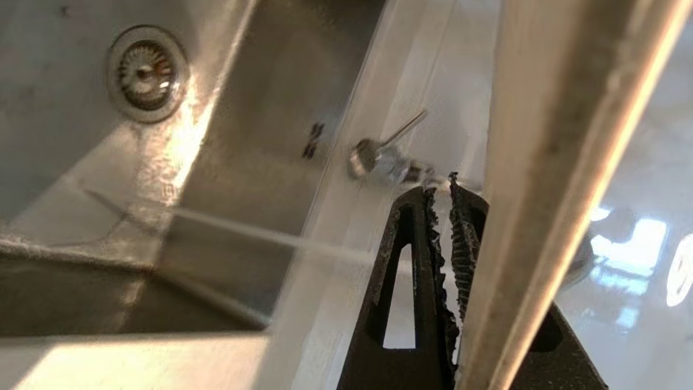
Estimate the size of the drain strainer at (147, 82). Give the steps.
Physical size: about 11.0 cm
Endpoints: (147, 26), (147, 122)
Apparent size = 122 - 26 = 96 px
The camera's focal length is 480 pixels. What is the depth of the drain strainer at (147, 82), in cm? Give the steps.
Depth = focal length * physical size / apparent size = 480 * 11.0 / 96 = 55.0 cm
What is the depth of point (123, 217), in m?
0.575
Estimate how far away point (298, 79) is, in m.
0.636
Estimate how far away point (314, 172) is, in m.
0.616
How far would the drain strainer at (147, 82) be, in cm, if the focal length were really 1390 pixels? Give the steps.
Depth = focal length * physical size / apparent size = 1390 * 11.0 / 96 = 159.3 cm
